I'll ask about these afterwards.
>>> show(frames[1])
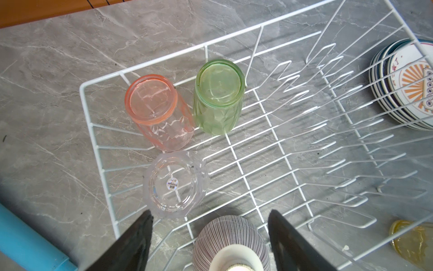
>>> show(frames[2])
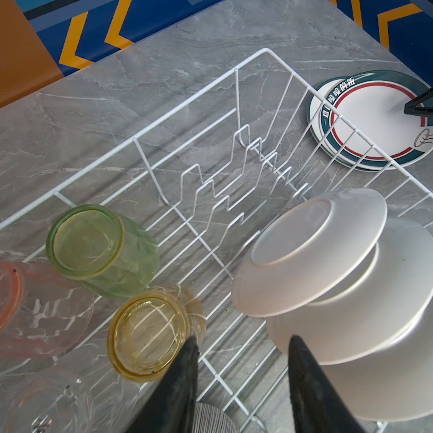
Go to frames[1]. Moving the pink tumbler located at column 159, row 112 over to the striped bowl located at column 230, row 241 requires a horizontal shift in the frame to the right.
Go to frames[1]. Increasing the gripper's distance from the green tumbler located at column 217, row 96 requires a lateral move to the left.
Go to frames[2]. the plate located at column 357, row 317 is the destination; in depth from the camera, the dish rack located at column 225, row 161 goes closer
